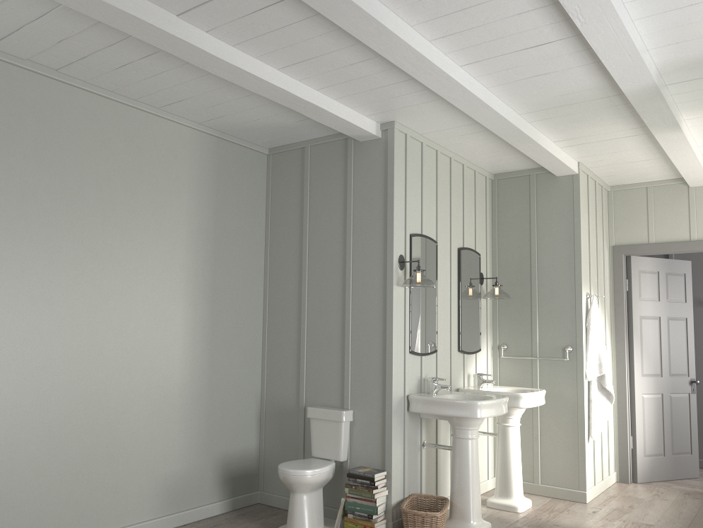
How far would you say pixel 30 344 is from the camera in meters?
3.30

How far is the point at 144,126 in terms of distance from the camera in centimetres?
403

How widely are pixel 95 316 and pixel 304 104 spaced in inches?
70.9

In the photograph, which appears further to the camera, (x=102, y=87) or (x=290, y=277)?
(x=290, y=277)

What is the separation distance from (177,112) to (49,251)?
4.38 ft

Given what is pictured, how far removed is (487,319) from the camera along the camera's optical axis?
18.2ft

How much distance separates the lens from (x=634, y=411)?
597 cm

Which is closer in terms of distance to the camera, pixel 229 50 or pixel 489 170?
pixel 229 50

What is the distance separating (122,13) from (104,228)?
1.46m

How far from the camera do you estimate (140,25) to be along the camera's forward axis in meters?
2.80

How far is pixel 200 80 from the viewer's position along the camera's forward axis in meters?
3.67

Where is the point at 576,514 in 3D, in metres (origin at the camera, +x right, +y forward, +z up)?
(1.67, 4.77, -1.87)

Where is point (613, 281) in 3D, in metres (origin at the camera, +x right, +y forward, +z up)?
(2.48, 6.14, -0.17)

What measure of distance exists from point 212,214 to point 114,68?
4.25ft

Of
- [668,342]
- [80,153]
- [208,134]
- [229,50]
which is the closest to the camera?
[229,50]

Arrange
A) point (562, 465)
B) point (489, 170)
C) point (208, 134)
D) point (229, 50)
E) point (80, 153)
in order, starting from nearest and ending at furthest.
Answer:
1. point (229, 50)
2. point (80, 153)
3. point (208, 134)
4. point (562, 465)
5. point (489, 170)

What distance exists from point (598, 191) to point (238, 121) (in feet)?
11.3

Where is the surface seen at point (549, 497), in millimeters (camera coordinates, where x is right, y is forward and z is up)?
(1625, 5260, -1925)

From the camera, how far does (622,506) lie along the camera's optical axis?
5.07m

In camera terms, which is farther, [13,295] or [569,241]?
[569,241]

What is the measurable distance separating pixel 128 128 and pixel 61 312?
1249 mm

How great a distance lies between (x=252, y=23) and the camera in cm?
299

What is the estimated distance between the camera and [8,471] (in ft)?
10.4
